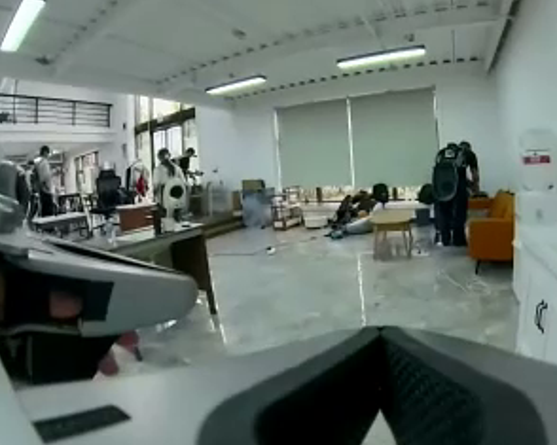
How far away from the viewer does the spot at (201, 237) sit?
241.4 cm

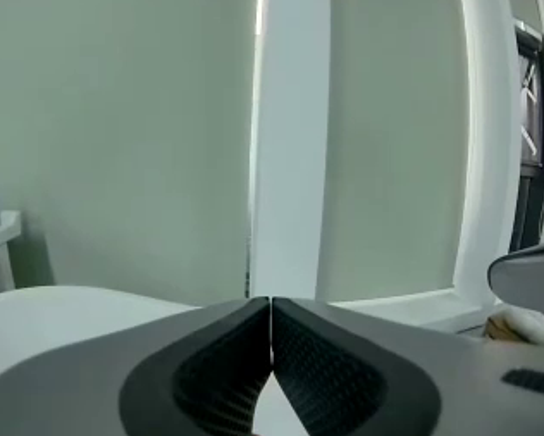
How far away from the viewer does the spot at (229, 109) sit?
85.1 cm

